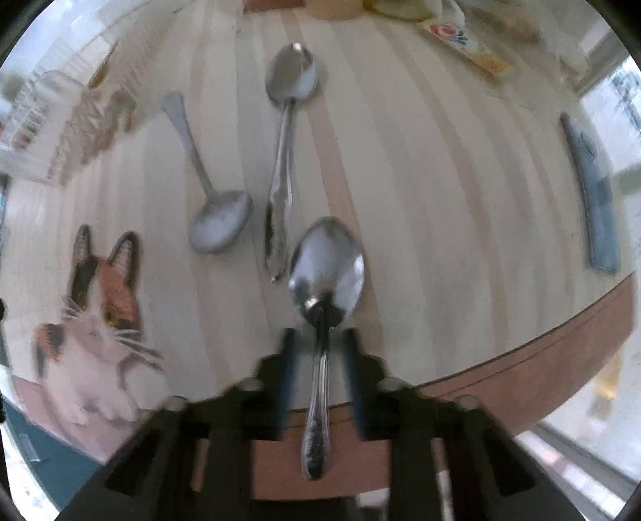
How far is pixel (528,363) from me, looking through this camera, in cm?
about 10.9 cm
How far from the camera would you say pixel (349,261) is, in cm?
about 11.7 cm
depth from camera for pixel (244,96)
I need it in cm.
about 13.7 cm
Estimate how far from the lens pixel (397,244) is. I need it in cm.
about 12.2 cm
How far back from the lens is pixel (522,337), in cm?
about 11.1 cm
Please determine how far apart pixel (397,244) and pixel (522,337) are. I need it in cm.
about 10.0 cm
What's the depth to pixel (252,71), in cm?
about 13.9 cm
